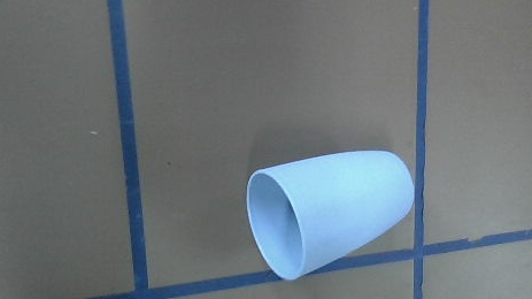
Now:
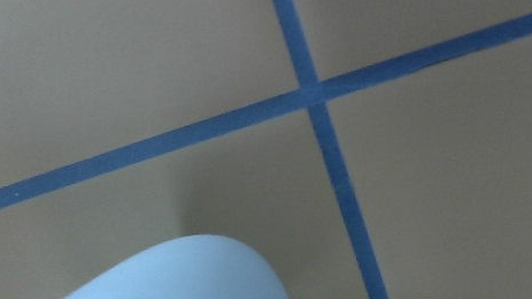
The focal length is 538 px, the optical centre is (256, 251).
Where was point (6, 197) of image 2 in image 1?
out of view
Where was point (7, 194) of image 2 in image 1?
out of view
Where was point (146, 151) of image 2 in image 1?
out of view
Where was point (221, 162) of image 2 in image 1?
out of view
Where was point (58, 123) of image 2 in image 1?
out of view
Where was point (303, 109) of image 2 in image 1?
out of view
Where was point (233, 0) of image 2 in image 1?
out of view
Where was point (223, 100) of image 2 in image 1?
out of view
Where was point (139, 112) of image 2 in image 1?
out of view
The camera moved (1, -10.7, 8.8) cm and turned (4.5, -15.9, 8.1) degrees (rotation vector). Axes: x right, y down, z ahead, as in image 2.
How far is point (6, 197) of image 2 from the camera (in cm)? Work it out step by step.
In image 1: out of view, so can't triangulate
Estimated depth ≈ 27.4 cm
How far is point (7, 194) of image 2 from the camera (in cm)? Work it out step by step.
In image 1: out of view, so can't triangulate
Estimated depth ≈ 27.4 cm
